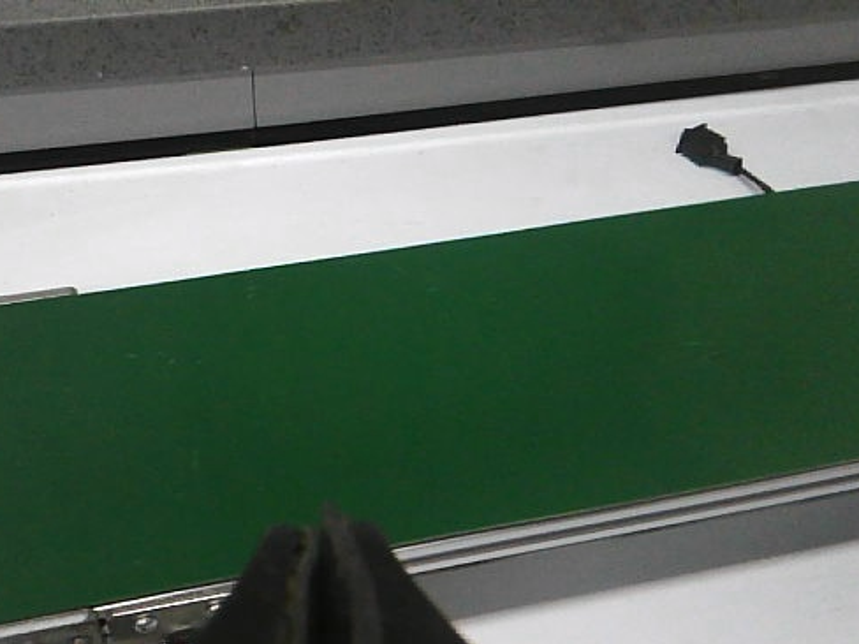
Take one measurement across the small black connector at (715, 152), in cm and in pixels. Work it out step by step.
Actual span ≈ 5.9 cm
Edges: (682, 132), (766, 183)
Span in pixels = √((766 - 682)² + (183 - 132)²) = 98 px
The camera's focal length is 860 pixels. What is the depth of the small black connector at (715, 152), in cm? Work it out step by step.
Depth = focal length × actual span / span in pixels = 860 × 5.9 / 98 = 51.8 cm
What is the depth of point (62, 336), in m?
0.366
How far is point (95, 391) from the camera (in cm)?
34.8
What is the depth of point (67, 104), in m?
0.516
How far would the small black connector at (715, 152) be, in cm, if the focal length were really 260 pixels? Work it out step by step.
Depth = focal length × actual span / span in pixels = 260 × 5.9 / 98 = 15.7 cm
